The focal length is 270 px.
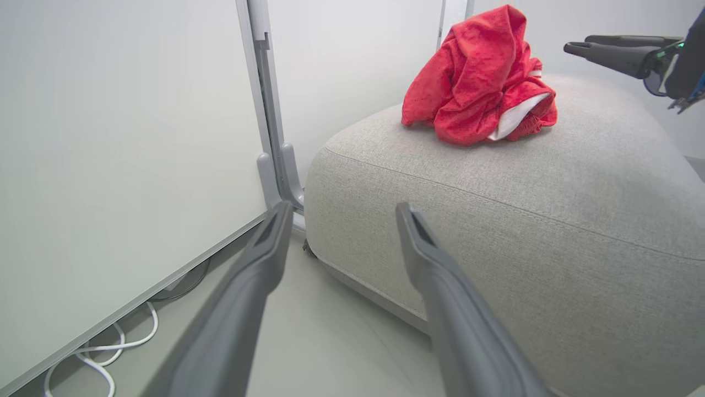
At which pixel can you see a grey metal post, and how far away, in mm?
(270, 110), 658 mm

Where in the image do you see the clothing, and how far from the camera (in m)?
(473,82), 0.334 m

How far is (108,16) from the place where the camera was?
36.3cm

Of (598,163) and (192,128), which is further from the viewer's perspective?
(192,128)

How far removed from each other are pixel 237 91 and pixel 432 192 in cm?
46.2

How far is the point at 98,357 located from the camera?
1.570ft

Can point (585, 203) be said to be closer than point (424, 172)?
Yes

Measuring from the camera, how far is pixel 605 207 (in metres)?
0.270

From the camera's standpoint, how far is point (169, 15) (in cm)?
42.6

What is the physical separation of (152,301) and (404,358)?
1.798ft

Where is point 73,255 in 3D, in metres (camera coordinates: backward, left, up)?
(-0.406, 0.440, -0.105)

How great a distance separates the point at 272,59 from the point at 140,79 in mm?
280

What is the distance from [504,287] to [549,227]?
85 millimetres

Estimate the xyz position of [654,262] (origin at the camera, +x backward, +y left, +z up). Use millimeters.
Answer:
(-235, -280, -68)

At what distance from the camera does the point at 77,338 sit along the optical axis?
43.5 cm

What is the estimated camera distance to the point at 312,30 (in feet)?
2.251

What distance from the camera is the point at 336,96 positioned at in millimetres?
844

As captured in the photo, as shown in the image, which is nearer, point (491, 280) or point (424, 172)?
point (491, 280)

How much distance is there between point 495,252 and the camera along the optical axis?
305mm
